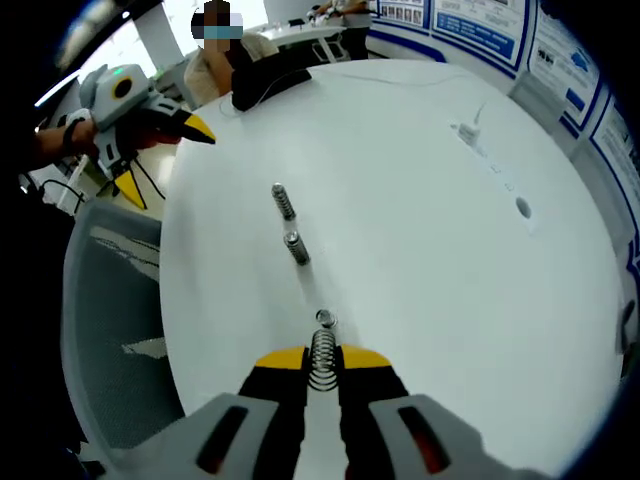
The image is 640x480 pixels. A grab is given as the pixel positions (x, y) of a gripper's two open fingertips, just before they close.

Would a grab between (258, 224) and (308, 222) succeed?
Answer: No

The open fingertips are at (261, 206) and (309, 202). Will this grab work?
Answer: Yes

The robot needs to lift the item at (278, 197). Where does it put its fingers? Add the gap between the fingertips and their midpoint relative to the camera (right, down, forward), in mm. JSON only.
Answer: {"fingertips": [[269, 211], [298, 197]], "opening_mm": 37, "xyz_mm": [-46, -50, 236]}

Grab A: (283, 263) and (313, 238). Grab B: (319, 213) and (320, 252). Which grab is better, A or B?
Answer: A

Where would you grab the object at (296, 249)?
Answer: [[282, 259], [314, 241]]

